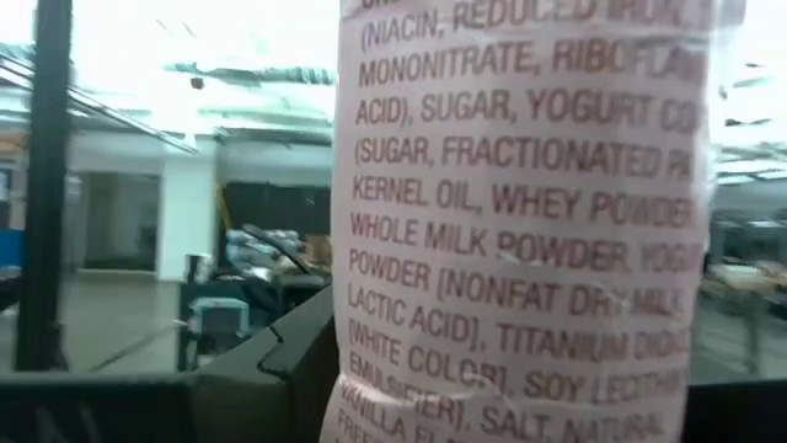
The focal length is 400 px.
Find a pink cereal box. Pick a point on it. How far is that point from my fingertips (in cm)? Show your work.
Where the fingertips would meet: pixel (431, 291), depth ≈ 10.9 cm
Pink cereal box: pixel (523, 222), depth ≈ 5.3 cm
Forward = object depth - fingertip depth = 5.3 - 10.9 = -5.6 cm
Right of the fingertips ≈ 0.7 cm
Down from the fingertips ≈ -1.9 cm
Distance = √(forward² + right² + down²) = √((-5.6)² + 0.7² + (-1.9)²) = 6.0 cm
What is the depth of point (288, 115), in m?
4.80
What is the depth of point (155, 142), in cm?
465.0
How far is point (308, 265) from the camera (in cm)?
298.0
